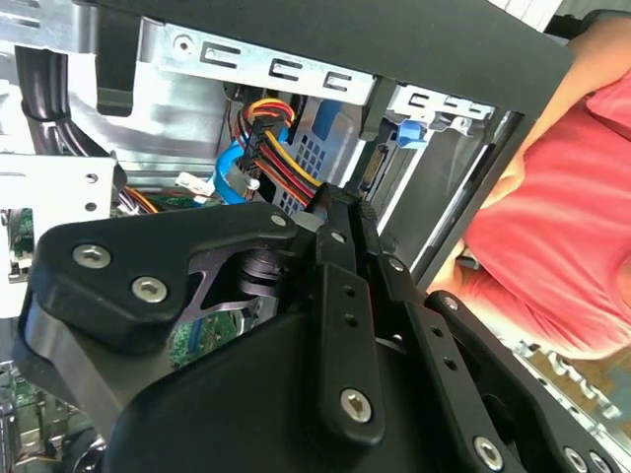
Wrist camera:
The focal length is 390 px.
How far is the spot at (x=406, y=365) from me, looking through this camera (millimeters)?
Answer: 87 mm
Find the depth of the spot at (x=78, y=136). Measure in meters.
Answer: 0.138 m
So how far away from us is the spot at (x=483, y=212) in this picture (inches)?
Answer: 30.6 in
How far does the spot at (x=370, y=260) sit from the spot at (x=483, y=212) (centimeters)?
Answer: 72.8 cm
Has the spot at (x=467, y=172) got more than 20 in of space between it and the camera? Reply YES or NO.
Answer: NO
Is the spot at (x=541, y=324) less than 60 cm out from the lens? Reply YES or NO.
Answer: NO
